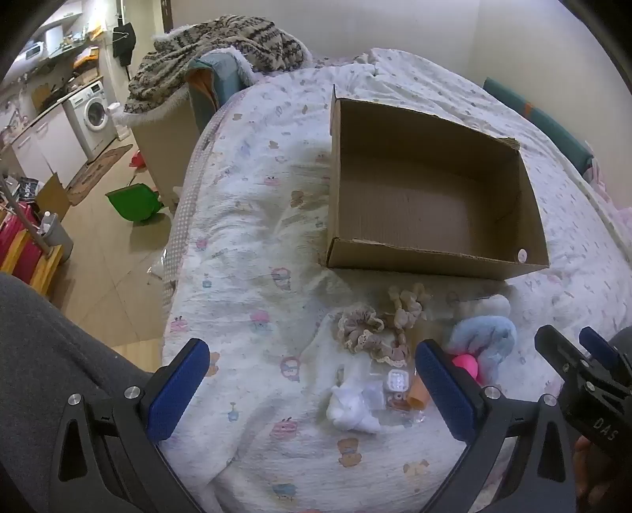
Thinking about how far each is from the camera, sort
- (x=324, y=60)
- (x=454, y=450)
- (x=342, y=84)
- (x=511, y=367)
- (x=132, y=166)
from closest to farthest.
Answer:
(x=454, y=450) < (x=511, y=367) < (x=342, y=84) < (x=324, y=60) < (x=132, y=166)

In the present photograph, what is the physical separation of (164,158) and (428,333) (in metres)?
0.935

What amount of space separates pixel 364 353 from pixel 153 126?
87.3 centimetres

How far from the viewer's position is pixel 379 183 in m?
0.323

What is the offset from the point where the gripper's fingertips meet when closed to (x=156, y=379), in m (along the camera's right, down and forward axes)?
(-0.056, 0.006, -0.062)

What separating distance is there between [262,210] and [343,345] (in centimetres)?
20.8

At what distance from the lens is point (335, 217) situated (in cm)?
20.0

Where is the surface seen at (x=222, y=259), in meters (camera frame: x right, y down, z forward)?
(-0.104, -0.010, 0.266)

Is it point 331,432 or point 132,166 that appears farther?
point 132,166

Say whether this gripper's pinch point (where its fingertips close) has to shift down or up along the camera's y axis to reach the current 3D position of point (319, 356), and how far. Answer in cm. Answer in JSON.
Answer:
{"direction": "down", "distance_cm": 5.0}

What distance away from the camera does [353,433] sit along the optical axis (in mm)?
173

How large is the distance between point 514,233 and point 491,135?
66.4 centimetres

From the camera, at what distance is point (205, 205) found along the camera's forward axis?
31.8 centimetres

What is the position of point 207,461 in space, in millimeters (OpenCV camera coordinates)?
(-89, 163, 143)

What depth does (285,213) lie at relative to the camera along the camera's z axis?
12.90 inches

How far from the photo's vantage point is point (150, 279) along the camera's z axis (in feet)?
2.721

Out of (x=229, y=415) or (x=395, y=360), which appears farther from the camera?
(x=395, y=360)

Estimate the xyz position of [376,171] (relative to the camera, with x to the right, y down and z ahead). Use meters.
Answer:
(0.093, -0.142, 0.328)

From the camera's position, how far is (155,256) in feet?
2.908

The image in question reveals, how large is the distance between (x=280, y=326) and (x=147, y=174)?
1.612 metres

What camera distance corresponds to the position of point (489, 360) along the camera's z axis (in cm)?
17.3

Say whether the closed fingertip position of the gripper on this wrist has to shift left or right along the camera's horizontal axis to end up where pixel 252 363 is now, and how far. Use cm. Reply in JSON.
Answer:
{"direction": "left", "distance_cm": 5.8}

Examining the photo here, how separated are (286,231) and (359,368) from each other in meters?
0.190

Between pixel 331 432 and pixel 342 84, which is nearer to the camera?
pixel 331 432

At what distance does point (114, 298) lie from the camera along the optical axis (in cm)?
77.7

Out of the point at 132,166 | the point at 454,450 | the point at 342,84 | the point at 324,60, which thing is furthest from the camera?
the point at 132,166

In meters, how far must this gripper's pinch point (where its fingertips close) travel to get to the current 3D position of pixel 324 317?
0.113
